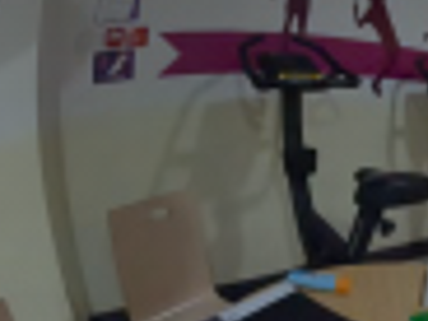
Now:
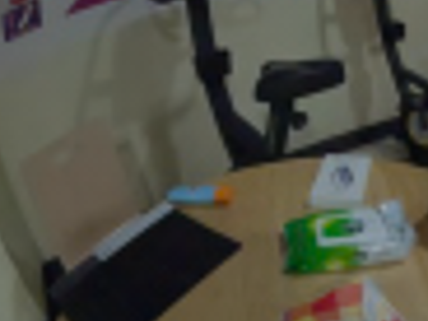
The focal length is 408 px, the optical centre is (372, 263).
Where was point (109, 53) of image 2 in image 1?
[195, 127]
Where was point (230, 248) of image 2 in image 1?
out of view
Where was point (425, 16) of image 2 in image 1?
out of view
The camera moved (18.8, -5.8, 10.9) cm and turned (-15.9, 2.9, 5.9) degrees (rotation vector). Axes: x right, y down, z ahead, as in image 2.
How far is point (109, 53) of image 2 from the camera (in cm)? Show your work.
Same point in image 1: (195, 127)
Lens distortion: too large to triangulate
Depth ≈ 143.4 cm
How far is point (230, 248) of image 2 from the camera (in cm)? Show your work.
Same point in image 1: out of view, so can't triangulate
Depth ≈ 68.5 cm
